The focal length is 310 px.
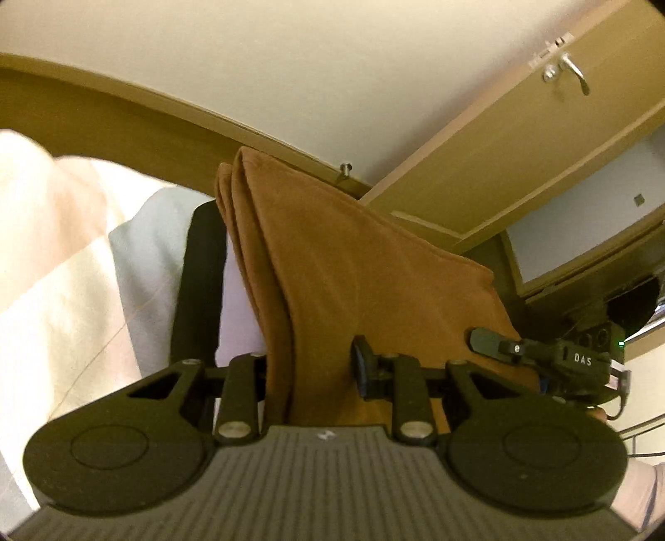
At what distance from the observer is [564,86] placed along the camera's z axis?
57.4 cm

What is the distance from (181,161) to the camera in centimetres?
98.7

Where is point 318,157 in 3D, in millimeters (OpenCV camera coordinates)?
(-45, -457, 1258)

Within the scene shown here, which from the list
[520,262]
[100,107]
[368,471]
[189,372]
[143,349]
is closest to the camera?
[368,471]

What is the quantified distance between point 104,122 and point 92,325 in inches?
45.29

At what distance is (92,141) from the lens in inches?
31.50

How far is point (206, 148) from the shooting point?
1069 millimetres

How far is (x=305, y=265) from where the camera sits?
0.463ft

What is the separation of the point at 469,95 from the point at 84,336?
1235mm

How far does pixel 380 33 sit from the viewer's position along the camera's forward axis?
2.494 feet

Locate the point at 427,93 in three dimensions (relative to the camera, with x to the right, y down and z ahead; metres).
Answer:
(0.356, -0.620, 0.949)

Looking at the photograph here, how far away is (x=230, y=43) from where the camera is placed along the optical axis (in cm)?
78.3

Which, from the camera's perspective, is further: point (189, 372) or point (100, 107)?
point (100, 107)

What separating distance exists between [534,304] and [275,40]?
2679mm

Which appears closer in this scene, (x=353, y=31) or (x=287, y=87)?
(x=353, y=31)

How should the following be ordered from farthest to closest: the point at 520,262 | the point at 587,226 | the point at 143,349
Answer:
the point at 520,262, the point at 587,226, the point at 143,349

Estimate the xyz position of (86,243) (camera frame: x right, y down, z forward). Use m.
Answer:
(-0.157, -0.014, 0.155)

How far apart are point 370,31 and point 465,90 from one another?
0.41m

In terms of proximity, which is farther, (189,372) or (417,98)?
(417,98)

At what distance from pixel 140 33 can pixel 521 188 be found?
1.55 metres

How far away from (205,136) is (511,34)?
1206mm

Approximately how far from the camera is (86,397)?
126 mm

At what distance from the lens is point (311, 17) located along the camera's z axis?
71.8 centimetres
